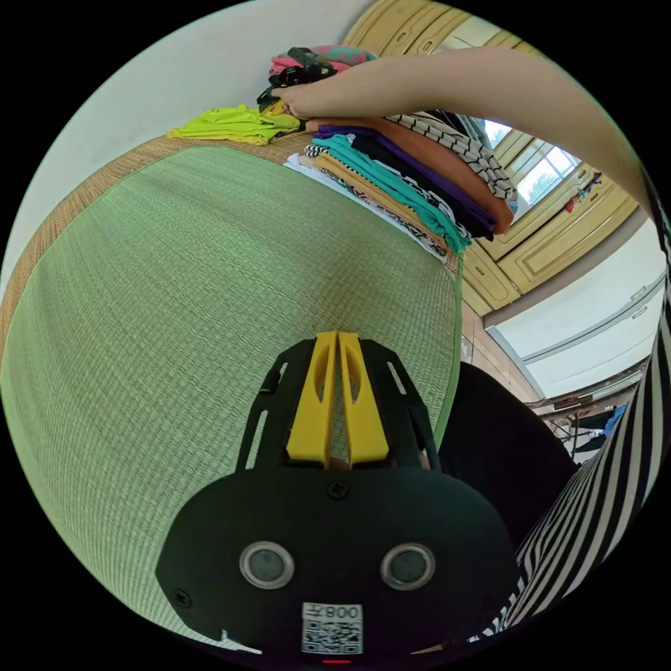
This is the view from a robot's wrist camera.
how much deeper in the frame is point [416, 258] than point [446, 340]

4.3 cm

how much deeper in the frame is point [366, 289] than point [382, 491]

13.4 cm

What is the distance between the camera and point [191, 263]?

12.7 cm

